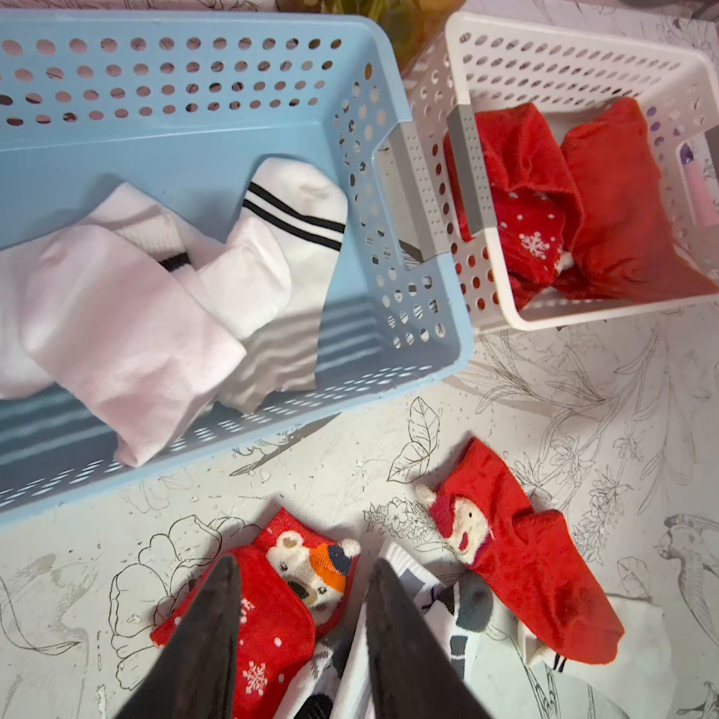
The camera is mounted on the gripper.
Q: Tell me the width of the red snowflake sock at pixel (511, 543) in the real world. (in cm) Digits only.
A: 8.3
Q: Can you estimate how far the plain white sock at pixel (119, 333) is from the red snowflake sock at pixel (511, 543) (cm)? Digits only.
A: 32.1
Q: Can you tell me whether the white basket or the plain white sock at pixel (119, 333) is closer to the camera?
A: plain white sock
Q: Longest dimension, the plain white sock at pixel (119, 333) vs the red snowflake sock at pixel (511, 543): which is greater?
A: red snowflake sock
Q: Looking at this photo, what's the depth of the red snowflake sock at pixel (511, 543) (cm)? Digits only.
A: 32.0
